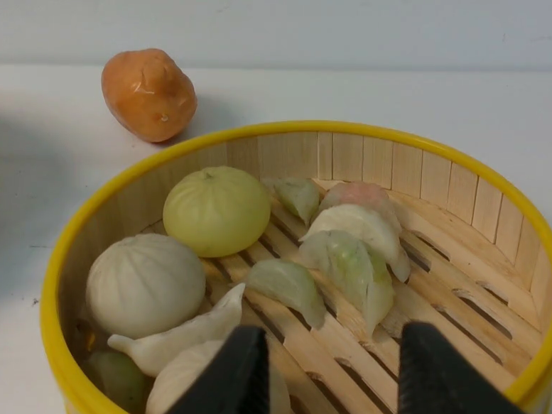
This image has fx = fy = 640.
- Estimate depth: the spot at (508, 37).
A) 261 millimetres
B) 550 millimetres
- B
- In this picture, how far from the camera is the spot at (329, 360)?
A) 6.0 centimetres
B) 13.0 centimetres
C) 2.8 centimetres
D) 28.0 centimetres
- D
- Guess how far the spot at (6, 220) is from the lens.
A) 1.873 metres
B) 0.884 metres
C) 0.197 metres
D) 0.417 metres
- D
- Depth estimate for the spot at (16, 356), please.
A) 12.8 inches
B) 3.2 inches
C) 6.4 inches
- A
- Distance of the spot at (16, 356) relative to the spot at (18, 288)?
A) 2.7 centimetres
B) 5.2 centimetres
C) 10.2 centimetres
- B
